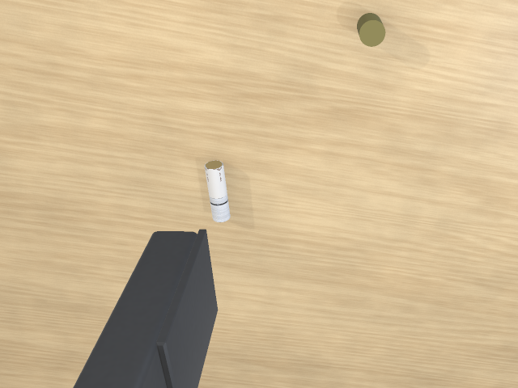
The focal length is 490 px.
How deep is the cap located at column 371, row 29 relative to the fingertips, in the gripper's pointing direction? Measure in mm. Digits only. 262
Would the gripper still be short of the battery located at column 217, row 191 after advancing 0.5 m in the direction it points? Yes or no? no
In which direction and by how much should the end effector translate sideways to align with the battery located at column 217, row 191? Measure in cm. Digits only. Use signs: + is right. -9.2
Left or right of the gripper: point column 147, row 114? left
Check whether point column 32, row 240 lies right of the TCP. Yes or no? no
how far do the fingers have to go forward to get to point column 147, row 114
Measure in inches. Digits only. 11.0
